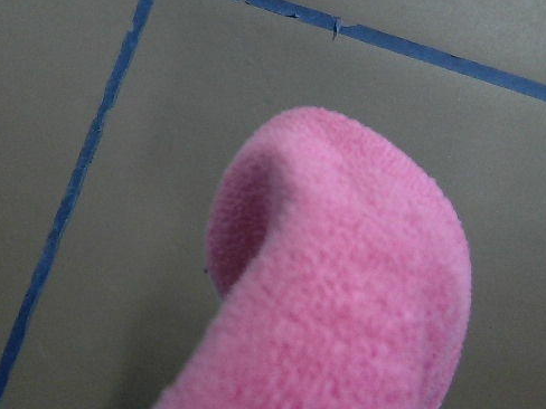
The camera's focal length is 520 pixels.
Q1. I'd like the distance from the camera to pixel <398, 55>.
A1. Around 13.1 inches.

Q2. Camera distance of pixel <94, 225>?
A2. Around 13.5 inches.

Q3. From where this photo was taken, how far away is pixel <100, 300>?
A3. Around 13.3 inches.

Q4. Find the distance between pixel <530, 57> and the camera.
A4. Around 12.8 inches.

